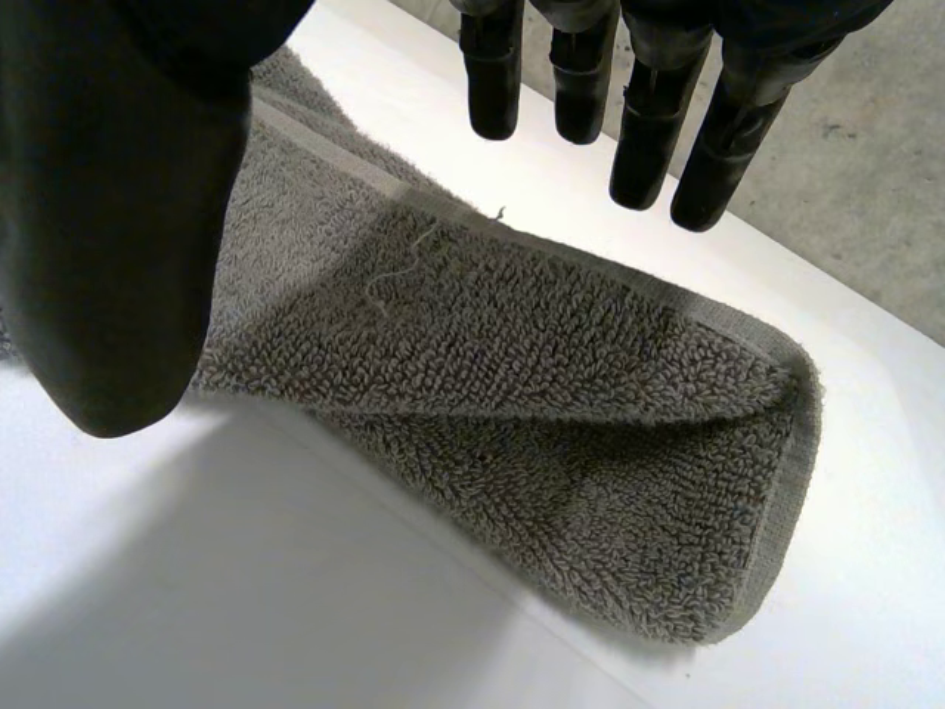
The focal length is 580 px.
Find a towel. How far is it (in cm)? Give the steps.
Pixel: (595, 495)
Endpoints: (418, 494), (560, 245)
Apparent size = √((560 - 418)² + (494 - 245)²) = 287 px
Real size ≈ 7.8 cm
Distance = focal length · real size / apparent size = 580 · 7.8 / 287 = 15.8 cm
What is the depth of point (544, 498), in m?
0.159
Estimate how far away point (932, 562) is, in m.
0.258
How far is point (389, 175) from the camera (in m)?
0.188
